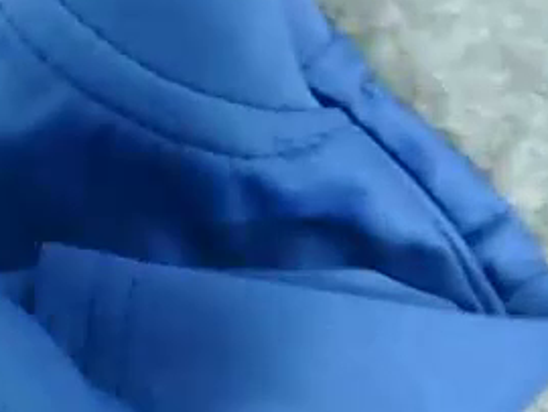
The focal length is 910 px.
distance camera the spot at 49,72 5.9 inches from the camera.
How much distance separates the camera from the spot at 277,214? That's 6.1 inches.
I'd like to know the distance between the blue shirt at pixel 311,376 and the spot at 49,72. They're about 2.6 inches apart.
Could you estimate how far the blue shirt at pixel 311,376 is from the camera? It's 5.7 inches away.
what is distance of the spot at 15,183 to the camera Its depth is about 6.0 inches.
